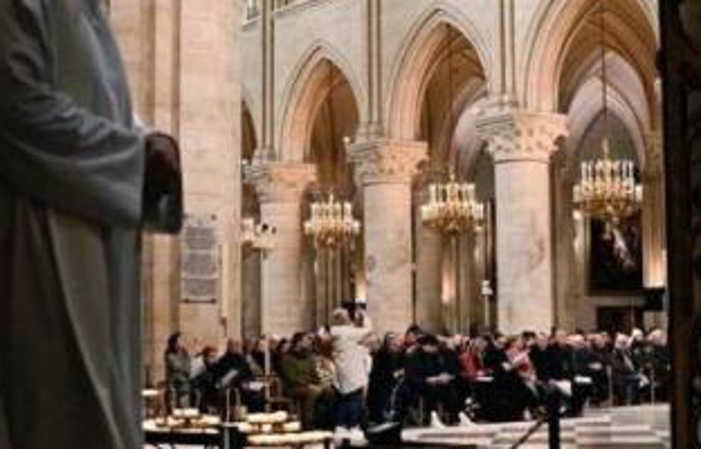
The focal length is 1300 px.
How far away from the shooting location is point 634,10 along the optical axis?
26.7 m

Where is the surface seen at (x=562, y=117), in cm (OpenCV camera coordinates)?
(380, -191, 2311)

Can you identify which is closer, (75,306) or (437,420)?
(75,306)

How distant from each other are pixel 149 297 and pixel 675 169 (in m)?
11.4

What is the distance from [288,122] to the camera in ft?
92.5

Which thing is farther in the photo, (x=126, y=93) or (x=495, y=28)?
(x=495, y=28)

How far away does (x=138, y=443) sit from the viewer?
234 centimetres

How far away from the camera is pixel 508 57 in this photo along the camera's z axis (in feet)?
75.0

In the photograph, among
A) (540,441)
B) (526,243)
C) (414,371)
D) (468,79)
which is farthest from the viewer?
(468,79)

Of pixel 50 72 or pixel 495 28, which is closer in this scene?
pixel 50 72

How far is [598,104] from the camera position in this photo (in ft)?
110

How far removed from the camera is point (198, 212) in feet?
49.1

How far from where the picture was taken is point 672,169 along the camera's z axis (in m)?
3.70

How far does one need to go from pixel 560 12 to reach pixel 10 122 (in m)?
20.7

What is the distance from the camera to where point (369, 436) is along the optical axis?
16.0 ft

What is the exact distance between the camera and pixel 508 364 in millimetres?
15332

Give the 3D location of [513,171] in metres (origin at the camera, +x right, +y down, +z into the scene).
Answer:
(2.85, -0.93, 22.67)

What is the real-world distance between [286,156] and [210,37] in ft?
42.2

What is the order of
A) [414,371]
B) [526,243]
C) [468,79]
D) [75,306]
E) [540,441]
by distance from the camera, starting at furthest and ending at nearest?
[468,79] > [526,243] > [414,371] > [540,441] > [75,306]

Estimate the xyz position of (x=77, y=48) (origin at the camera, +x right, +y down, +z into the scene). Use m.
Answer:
(-0.52, -0.33, 2.46)

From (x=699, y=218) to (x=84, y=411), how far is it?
2.19 metres

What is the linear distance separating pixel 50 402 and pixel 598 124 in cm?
3237

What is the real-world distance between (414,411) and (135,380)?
13871 millimetres
